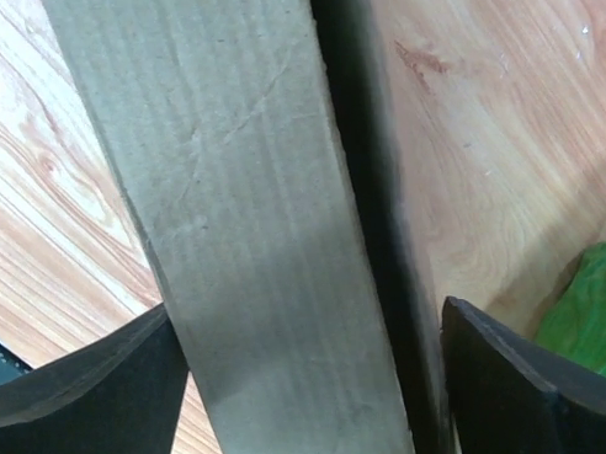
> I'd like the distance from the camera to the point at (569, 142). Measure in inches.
8.3 in
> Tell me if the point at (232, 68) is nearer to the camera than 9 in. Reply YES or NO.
YES
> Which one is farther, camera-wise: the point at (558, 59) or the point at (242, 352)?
the point at (558, 59)
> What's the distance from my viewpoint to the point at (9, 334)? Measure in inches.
8.7 in
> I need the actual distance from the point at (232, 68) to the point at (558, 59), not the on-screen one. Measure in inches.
6.0 in
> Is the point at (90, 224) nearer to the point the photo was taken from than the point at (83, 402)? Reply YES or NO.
NO
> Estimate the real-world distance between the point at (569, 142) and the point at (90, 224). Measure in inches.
7.6 in
